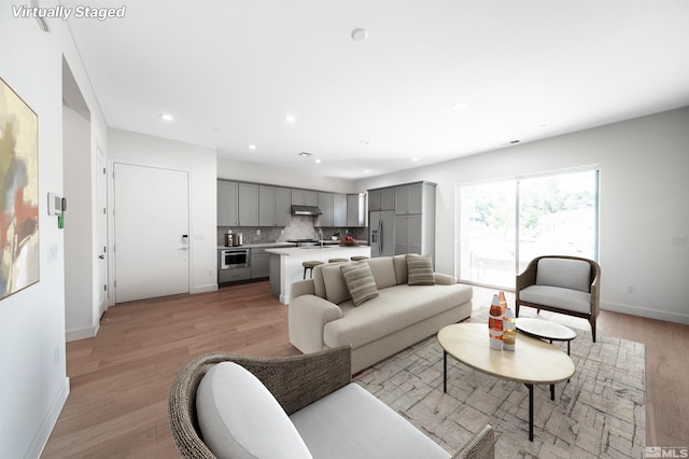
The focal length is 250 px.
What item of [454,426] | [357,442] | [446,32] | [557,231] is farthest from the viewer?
[557,231]

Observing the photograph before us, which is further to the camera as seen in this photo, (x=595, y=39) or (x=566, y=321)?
(x=566, y=321)

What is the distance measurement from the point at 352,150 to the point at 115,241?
4382 mm

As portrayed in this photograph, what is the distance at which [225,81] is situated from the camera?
8.94ft

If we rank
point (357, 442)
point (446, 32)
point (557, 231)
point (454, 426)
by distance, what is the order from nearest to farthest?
1. point (357, 442)
2. point (454, 426)
3. point (446, 32)
4. point (557, 231)

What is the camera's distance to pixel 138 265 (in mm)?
4277

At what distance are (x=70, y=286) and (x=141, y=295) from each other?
1.61 meters

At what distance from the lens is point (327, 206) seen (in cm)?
753

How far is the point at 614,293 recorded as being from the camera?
3838 millimetres

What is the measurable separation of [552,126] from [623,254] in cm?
217

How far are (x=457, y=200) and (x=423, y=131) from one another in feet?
7.31

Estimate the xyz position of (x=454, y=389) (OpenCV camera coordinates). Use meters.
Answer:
(0.88, 1.28, 2.03)

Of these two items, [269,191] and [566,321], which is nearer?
[566,321]

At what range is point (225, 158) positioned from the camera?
5871 millimetres

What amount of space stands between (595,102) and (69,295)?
21.8ft

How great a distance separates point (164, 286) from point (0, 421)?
152 inches

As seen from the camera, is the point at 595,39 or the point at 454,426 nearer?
the point at 454,426

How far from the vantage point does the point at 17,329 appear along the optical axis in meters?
1.24

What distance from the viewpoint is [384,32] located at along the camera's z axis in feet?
6.66

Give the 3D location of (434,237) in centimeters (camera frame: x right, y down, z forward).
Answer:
(217, 19, 612)

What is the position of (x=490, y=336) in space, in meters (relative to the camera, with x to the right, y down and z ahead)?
(1.13, 0.83, 1.96)

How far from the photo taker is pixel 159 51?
2.26 m

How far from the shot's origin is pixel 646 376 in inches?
86.0
